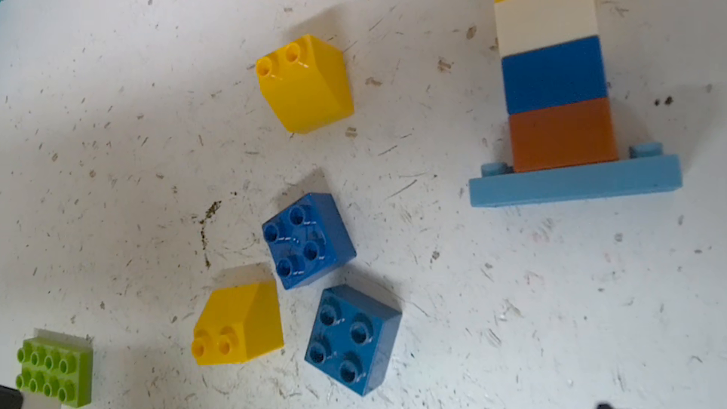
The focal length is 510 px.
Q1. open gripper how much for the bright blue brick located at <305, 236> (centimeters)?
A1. Approximately 3.6 centimeters.

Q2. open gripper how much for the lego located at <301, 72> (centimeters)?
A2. Approximately 4.0 centimeters.

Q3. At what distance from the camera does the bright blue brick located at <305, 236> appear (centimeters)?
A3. Approximately 23.1 centimeters.

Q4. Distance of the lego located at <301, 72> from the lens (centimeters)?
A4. Approximately 22.7 centimeters.

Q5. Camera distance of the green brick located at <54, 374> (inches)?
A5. Approximately 12.9 inches.

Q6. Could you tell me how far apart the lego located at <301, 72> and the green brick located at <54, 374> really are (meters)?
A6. Approximately 0.254 meters.

